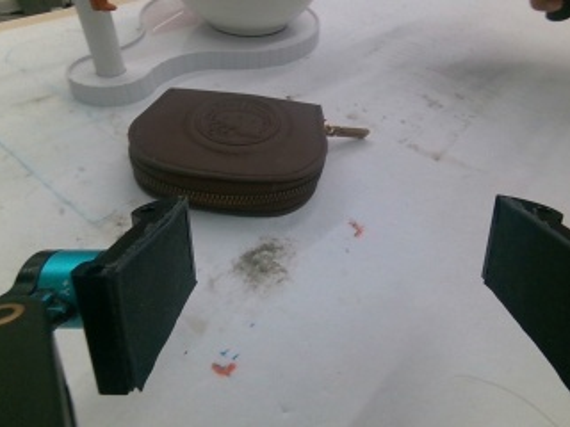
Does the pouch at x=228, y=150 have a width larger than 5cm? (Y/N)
Y
